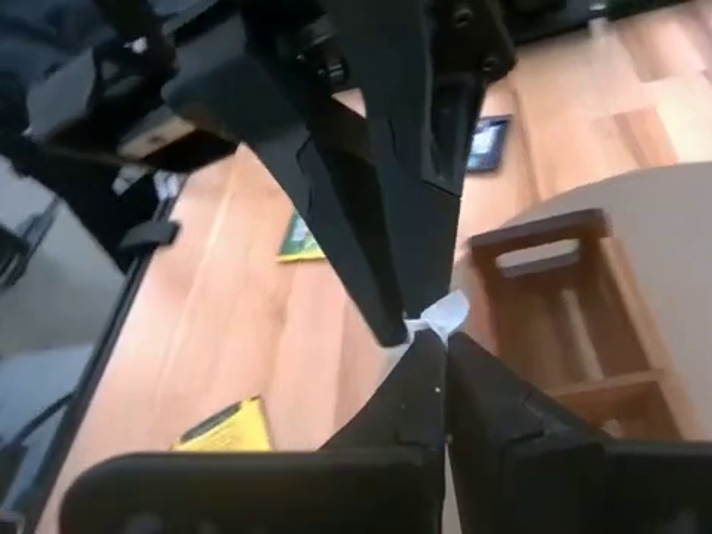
Input: Which of these two is further from the camera: pixel (106, 359), pixel (325, 497)?
Output: Pixel (106, 359).
Input: How far are pixel (106, 359) and pixel (325, 497) from each other?
Output: Roughly 38.7 cm.
Input: Is the distance from the camera to pixel (546, 435) smaller than the distance from the camera to pixel (567, 33)?
Output: Yes.
Input: Determine whether pixel (258, 333) or pixel (505, 420) is closer to the camera.
Output: Pixel (505, 420).
Input: Tell me the distance from the camera to pixel (327, 368).
Output: Roughly 30.1 cm.
